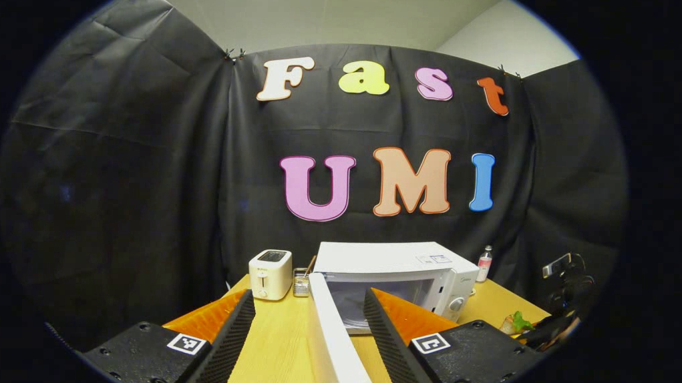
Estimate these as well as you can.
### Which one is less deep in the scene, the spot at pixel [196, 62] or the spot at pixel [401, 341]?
the spot at pixel [401, 341]

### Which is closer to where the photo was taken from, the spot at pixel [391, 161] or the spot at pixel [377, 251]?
the spot at pixel [377, 251]

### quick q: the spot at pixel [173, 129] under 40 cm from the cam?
no

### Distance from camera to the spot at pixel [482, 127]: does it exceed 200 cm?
no

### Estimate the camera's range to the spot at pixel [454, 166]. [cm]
about 87.3 cm

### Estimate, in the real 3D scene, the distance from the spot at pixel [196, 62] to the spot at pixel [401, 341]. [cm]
about 111.0 cm

